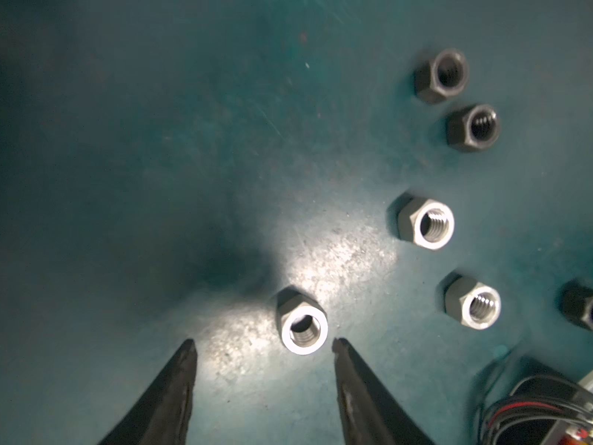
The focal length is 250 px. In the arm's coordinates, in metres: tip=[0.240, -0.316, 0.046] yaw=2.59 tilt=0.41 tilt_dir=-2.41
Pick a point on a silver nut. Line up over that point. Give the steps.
Silver nut: pixel (304, 327)
Spot straight below the gripper: (253, 314)
Offset right in the image ~ 0.027 m
Offset up in the image ~ -0.008 m
Image right, in the arm's axes = (cos(yaw), sin(yaw)) = (cos(2.59), sin(2.59)) = (-0.852, 0.524)
Image up, in the arm's axes = (-sin(yaw), cos(yaw)) = (-0.524, -0.852)
Move = offset right * image right + offset up * image up = 0.027 * (-0.852, 0.524) + (-0.008) * (-0.524, -0.852) = (-0.019, 0.021) m
Goal = tip + move = (0.240, -0.316) + (-0.019, 0.021) = (0.221, -0.295) m
Distance to move = sqrt((-0.019)**2 + 0.021**2) = 0.028 m
Lined up before moving (within 0.02 m)? 0.028 >= 0.02, so no
